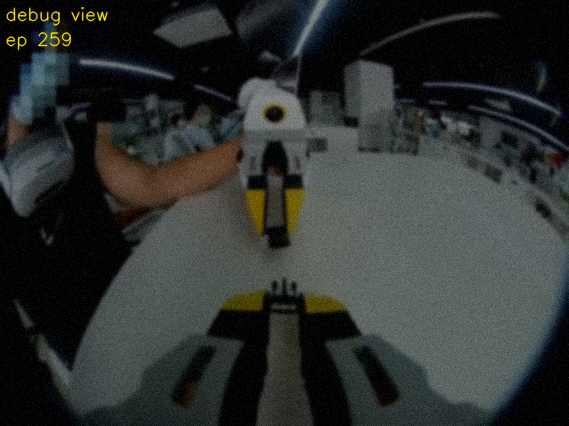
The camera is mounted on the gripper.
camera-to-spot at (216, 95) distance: 193.5 inches
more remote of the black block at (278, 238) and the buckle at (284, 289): The black block
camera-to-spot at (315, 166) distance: 19.0 inches
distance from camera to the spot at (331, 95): 188.9 inches
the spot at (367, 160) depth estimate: 21.1 inches
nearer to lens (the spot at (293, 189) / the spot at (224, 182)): The spot at (293, 189)
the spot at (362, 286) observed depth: 5.7 inches
